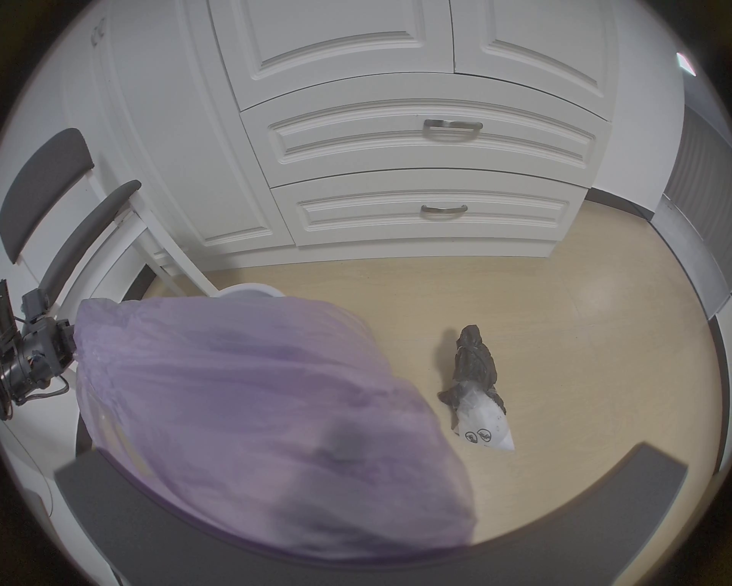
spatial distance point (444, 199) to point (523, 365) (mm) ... 405
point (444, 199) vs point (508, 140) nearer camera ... point (508, 140)
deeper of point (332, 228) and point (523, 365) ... point (332, 228)
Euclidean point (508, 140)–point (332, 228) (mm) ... 446
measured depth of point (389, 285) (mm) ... 521
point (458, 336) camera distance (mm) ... 410
